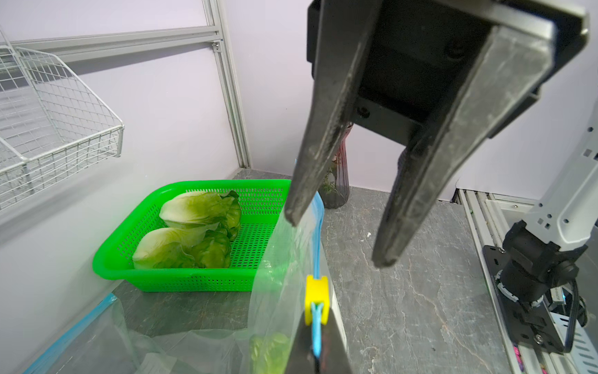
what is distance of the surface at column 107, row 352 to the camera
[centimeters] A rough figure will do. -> 39
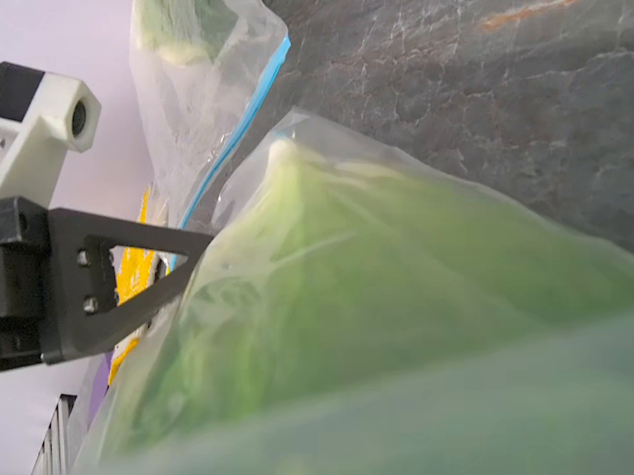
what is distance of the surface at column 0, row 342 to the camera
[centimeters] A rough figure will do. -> 16
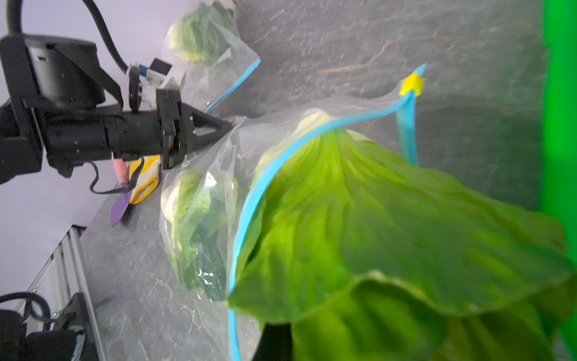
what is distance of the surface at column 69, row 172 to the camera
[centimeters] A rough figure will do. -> 25
